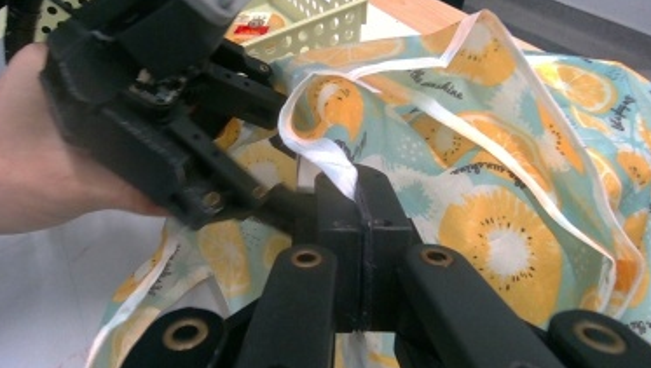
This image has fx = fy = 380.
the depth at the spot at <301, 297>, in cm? About 6.2 centimeters.
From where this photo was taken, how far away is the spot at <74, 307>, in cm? 24.7 centimeters.
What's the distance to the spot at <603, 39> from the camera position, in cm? Around 142.1 centimeters.
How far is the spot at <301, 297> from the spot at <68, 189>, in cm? About 13.6 centimeters.
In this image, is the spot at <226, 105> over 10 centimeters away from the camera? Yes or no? Yes.
